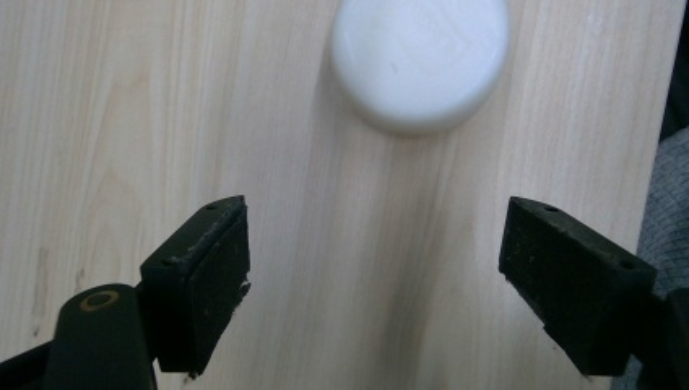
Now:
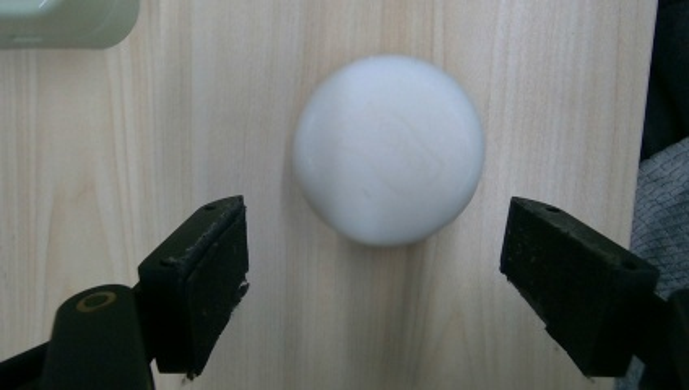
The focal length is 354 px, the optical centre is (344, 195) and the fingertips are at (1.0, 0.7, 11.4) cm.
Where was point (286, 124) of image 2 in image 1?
[327, 23]
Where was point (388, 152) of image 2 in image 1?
[418, 30]
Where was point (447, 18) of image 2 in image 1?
out of view
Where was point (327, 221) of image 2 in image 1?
[357, 104]
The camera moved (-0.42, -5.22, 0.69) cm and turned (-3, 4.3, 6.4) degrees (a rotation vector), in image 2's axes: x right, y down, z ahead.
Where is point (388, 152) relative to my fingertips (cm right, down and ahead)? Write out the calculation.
Match in image 1: (418, 30)
Lens distortion: small
Corrected for the turn = (418, 30) rotated by (3, -4.3, -6.4) degrees = (372, 3)
Disparity in y = 3 − 152 = -149 px
Pixels from centre = 3 − 195 = -192 px
Depth = (focal length × move down − pixels from centre × move ahead) / disparity = (354 × (-5.22) − (-192) × 0.69) / (-149) = (-1847.88 − (-132.48)) / (-149) = -1715.4 / (-149) = 11.5 cm
Right of the camera = (x − centre x) × depth / focal length = (388 − 344) × 11.5 / 354 = 1.4 cm
Down from the camera = (y − centre y) × depth / focal length = (152 − 195) × 11.5 / 354 = -1.4 cm
Offset = (right, down, depth) − fingertips = (1.4, -1.4, 11.5) − (1.0, 0.7, 11.4) = (0.4, -2.1, 0.1) cm
Would the fingertips close on that exact spot? no
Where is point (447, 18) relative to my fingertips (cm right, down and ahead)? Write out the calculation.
Match in image 1: out of view, so can't triangulate
Depth by eye ≈ 14.4 cm
Right of the camera = (x − centre x) × depth / focal length = (447 − 344) × 14.4 / 354 = 4.2 cm
Down from the camera = (y − centre y) × depth / focal length = (18 − 195) × 14.4 / 354 = -7.2 cm
Offset = (right, down, depth) − fingertips = (4.2, -7.2, 14.4) − (1.0, 0.7, 11.4) = (3.2, -7.9, 3.0) cm
Would the fingertips close on that exact spot? no
